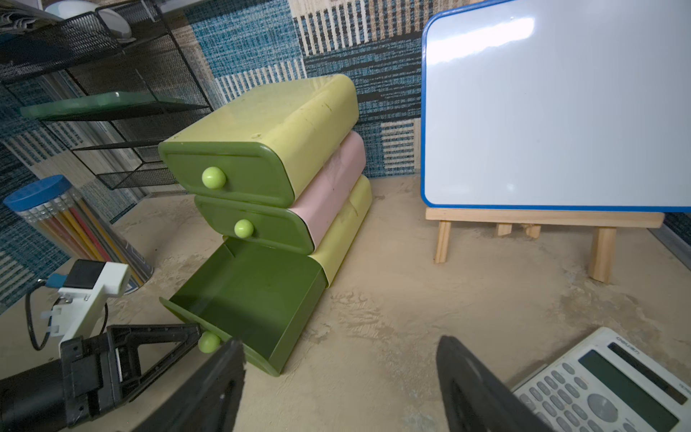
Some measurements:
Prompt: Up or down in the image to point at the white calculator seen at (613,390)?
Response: Down

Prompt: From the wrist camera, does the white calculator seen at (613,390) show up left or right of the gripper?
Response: Right

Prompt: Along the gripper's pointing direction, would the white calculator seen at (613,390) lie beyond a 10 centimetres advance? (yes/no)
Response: No

